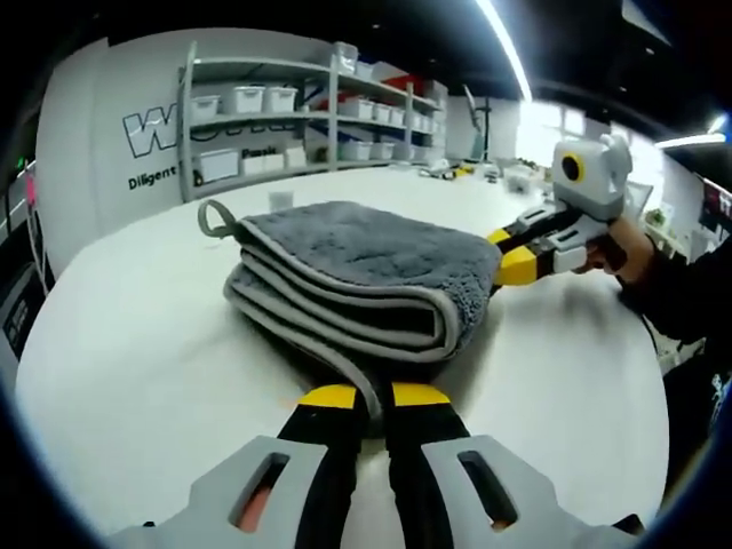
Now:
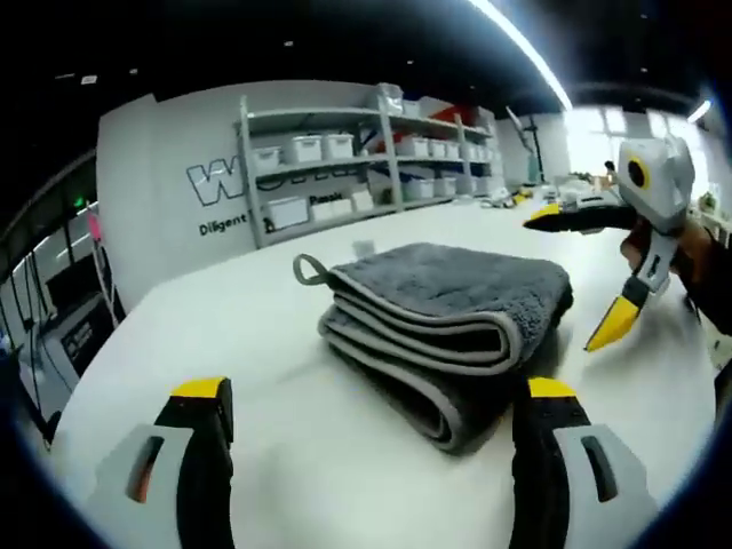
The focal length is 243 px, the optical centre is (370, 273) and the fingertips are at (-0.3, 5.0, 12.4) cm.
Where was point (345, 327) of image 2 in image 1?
[250, 289]
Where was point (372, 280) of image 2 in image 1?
[284, 235]
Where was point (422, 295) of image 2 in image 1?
[340, 257]
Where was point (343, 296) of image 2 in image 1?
[251, 252]
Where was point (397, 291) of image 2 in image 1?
[311, 250]
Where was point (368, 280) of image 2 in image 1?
[280, 235]
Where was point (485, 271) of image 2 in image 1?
[413, 239]
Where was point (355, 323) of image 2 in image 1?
[261, 284]
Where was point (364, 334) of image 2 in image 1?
[271, 298]
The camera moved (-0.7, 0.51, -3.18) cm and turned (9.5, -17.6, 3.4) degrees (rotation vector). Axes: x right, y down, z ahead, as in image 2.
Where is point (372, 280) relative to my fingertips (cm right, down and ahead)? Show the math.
Same point in image 1: (284, 235)
Lens distortion: too large to triangulate
Depth by eye: about 19.1 cm
Right of the camera = (x - centre x) * depth / focal length = (372 - 370) * 19.1 / 243 = 0.2 cm
Down from the camera = (y - centre y) * depth / focal length = (280 - 273) * 19.1 / 243 = 0.6 cm
Offset = (right, down, depth) - fingertips = (0.2, 0.6, 19.1) - (-0.3, 5.0, 12.4) = (0.5, -4.4, 6.7) cm
Between the fingers? no
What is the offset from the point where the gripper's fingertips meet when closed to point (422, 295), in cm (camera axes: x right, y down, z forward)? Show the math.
Same point in image 1: (340, 257)
Lens distortion: small
With the camera's turn undone = (340, 257) rotated by (-9.5, 17.6, -3.4) degrees = (416, 297)
Shift in x = 416 - 422 = -6 px, too small to triangulate
Depth by eye: about 15.5 cm
Right of the camera = (x - centre x) * depth / focal length = (422 - 370) * 15.5 / 243 = 3.3 cm
Down from the camera = (y - centre y) * depth / focal length = (295 - 273) * 15.5 / 243 = 1.4 cm
Offset = (right, down, depth) - fingertips = (3.3, 1.4, 15.5) - (-0.3, 5.0, 12.4) = (3.6, -3.6, 3.1) cm
Between the fingers? no
